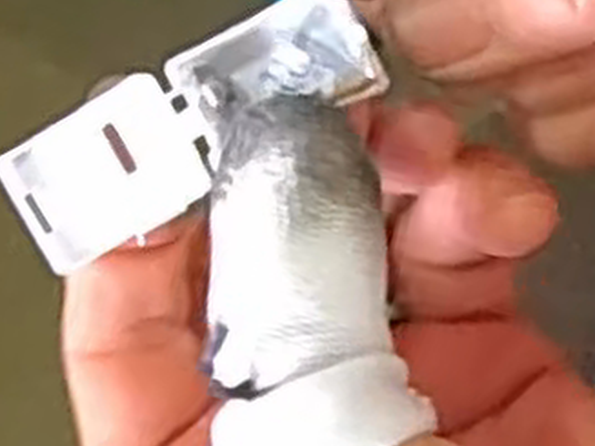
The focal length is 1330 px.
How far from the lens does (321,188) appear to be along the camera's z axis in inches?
6.64

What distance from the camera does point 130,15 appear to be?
0.912 feet

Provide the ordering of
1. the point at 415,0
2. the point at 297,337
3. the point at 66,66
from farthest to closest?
1. the point at 66,66
2. the point at 415,0
3. the point at 297,337

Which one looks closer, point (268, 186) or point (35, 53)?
point (268, 186)

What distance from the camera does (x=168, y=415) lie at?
0.20 meters

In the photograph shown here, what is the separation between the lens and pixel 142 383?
203 mm

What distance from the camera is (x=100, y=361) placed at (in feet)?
0.67

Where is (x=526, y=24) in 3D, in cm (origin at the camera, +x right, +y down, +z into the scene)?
(3.1, -2.7, 18.0)

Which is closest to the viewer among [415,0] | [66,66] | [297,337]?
[297,337]

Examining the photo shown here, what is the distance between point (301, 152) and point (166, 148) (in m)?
0.03

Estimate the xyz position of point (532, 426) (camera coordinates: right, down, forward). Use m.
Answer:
(0.036, 0.031, 0.202)

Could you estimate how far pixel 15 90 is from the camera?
27.4 centimetres

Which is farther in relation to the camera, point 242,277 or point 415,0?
point 415,0

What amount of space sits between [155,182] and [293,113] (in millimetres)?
27

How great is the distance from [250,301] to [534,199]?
0.05 metres

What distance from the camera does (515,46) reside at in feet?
0.61

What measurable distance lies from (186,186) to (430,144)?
0.04 metres

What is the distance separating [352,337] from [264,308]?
0.01 m

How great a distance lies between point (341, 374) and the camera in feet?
0.53

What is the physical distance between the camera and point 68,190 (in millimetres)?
192

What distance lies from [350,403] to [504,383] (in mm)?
59

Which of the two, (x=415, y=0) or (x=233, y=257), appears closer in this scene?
(x=233, y=257)

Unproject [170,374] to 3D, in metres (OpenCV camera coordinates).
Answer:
(-0.019, 0.023, 0.203)
